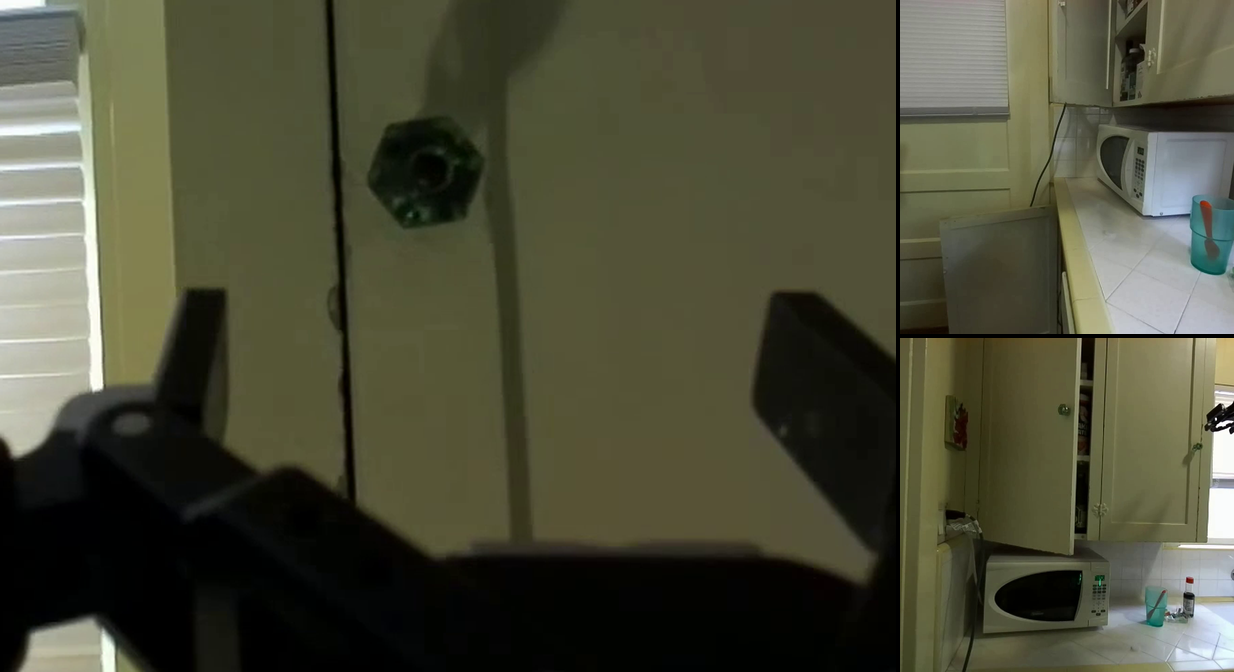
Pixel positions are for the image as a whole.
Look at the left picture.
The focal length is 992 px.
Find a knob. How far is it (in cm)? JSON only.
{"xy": [426, 173], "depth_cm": 25.5}
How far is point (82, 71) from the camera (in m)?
0.591
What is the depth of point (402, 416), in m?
0.274
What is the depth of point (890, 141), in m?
0.297
